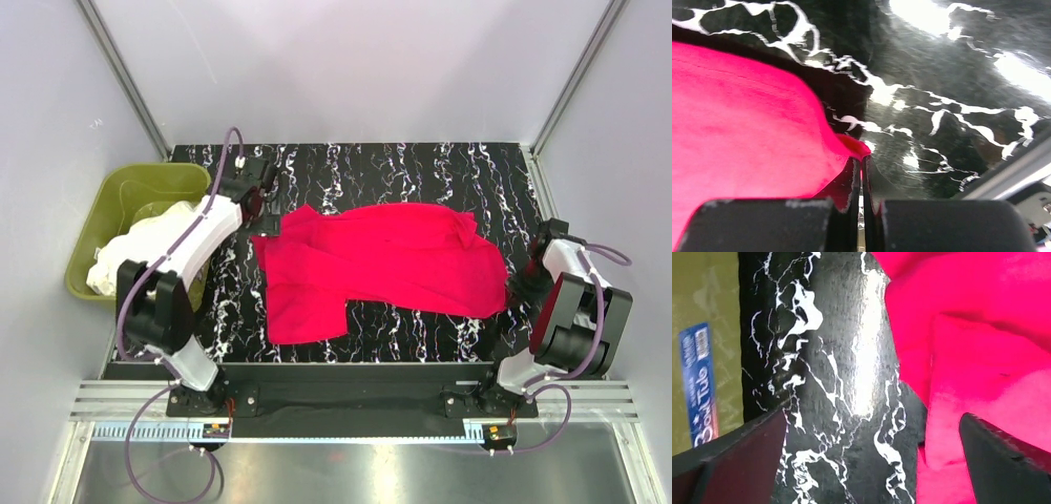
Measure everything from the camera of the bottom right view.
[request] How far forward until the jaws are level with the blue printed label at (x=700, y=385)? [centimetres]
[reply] Around 4.9 cm
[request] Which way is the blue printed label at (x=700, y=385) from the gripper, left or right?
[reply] Left
